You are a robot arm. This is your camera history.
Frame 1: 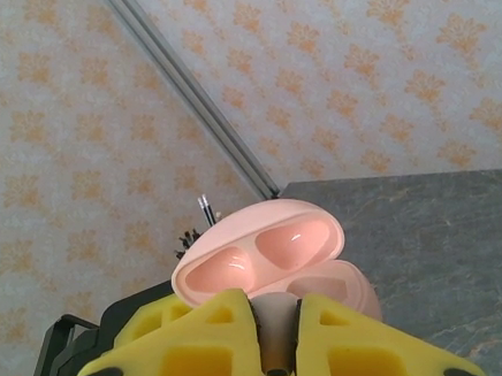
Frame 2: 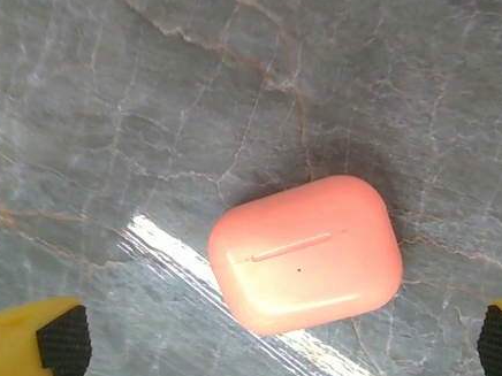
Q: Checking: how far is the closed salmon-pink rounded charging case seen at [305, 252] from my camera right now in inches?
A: 5.5 inches
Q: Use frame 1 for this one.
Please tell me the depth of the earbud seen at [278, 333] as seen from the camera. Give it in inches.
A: 3.4 inches
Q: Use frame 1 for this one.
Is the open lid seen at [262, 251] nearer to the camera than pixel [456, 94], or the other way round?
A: The open lid seen at [262, 251]
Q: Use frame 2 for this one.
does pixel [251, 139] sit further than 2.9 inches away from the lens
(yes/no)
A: Yes
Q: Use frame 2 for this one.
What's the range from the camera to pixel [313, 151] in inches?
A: 5.9 inches
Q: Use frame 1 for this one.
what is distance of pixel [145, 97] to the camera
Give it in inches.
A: 32.1 inches
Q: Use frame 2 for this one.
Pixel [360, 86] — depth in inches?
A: 5.6 inches
